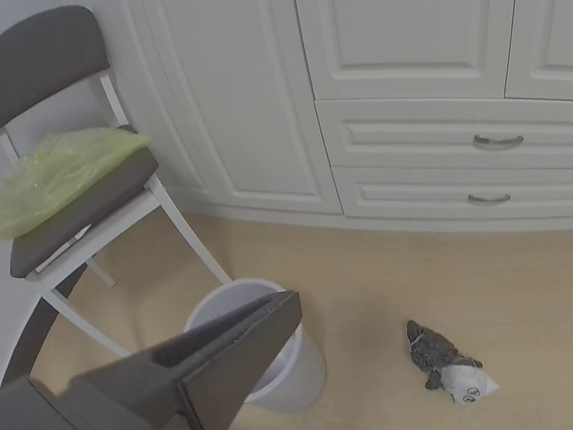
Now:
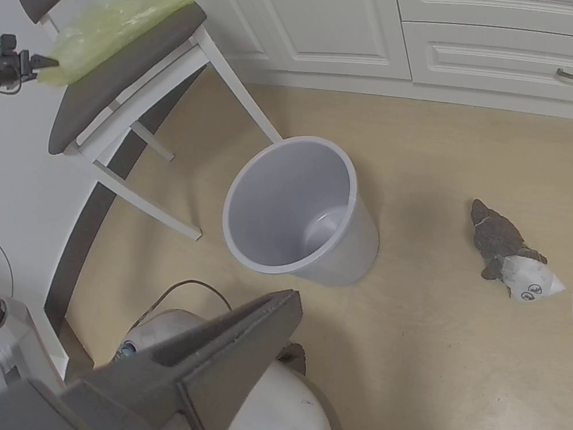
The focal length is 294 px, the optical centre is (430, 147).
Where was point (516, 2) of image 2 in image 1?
[425, 148]
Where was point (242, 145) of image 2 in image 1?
[184, 276]
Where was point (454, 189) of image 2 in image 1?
[390, 312]
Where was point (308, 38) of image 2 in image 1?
[248, 177]
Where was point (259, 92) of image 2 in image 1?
[199, 222]
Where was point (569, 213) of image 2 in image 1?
[497, 318]
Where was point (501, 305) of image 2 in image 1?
[447, 411]
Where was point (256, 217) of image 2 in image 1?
hidden
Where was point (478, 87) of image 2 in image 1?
[403, 216]
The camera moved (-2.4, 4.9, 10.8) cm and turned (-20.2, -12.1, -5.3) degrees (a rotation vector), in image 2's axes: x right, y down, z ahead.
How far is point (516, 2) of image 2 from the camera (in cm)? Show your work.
In image 1: (425, 148)
Lens distortion: too large to triangulate
Estimated depth ≈ 50.8 cm
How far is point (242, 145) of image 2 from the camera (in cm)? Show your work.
In image 1: (184, 276)
Lens distortion: too large to triangulate
Estimated depth ≈ 80.2 cm
